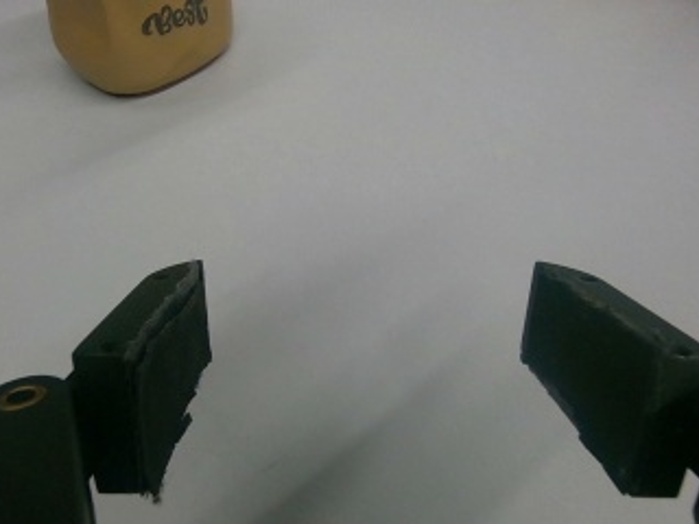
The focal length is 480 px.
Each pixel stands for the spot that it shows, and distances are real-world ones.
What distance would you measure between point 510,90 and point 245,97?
0.436 ft

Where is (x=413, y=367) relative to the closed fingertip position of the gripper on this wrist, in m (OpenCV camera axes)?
(0.017, 0.028, 0.045)

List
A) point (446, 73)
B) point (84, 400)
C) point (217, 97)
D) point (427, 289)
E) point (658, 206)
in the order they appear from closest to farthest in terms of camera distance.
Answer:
1. point (84, 400)
2. point (427, 289)
3. point (658, 206)
4. point (217, 97)
5. point (446, 73)

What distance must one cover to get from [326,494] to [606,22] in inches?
11.79

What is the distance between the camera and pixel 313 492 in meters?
0.14

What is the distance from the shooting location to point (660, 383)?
71mm

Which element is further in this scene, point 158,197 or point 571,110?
point 571,110

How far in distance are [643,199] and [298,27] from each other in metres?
0.20

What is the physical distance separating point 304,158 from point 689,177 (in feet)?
0.56

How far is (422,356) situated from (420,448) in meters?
0.03

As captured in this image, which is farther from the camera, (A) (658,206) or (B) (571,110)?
(B) (571,110)

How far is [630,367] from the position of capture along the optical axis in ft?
0.25

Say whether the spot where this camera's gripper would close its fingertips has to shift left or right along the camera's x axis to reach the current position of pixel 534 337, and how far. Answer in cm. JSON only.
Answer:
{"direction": "right", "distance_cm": 3.4}

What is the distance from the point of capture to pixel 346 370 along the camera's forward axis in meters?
0.16

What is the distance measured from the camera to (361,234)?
18.8 centimetres

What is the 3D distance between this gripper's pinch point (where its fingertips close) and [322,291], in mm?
60

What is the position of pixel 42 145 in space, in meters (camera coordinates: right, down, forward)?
(-0.137, -0.052, 0.204)

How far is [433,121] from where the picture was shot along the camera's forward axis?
0.748 feet

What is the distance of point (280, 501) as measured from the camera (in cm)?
13.4

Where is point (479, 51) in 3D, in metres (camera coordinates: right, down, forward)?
(0.071, -0.115, 0.261)

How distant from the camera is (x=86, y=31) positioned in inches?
7.65

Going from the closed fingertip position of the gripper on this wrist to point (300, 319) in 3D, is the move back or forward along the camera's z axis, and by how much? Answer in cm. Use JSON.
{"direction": "forward", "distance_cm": 5.2}

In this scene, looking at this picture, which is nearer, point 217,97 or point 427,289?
point 427,289

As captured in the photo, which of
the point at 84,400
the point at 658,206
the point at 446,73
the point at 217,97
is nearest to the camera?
the point at 84,400

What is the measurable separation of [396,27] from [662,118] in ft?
0.48

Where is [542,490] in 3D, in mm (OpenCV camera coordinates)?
(56, 67, 140)

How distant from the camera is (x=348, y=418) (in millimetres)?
148
